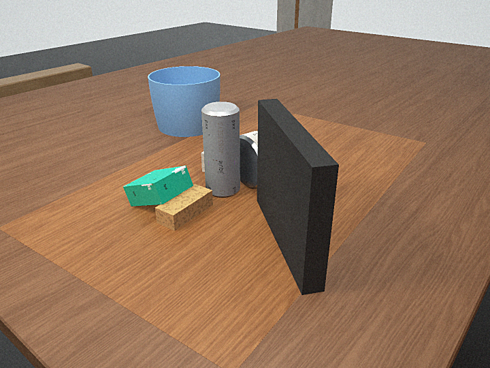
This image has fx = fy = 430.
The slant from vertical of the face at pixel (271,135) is 0°.
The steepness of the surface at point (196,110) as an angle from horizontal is 85°.
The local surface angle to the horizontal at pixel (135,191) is 90°.
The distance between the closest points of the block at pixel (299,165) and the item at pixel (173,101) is 27 cm.
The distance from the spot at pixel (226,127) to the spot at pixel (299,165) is 19 cm.
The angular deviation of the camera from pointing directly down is 61°.
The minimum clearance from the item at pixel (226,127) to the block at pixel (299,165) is 3 cm.
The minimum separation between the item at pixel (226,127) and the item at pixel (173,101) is 19 cm.
